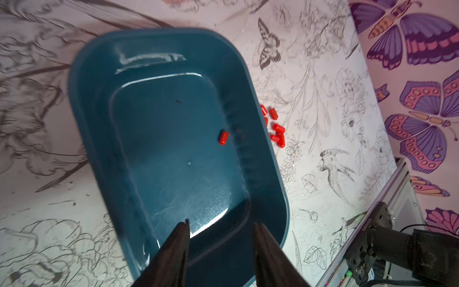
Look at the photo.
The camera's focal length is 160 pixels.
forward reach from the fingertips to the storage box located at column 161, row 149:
10.6 cm
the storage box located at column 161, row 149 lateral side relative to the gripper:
left
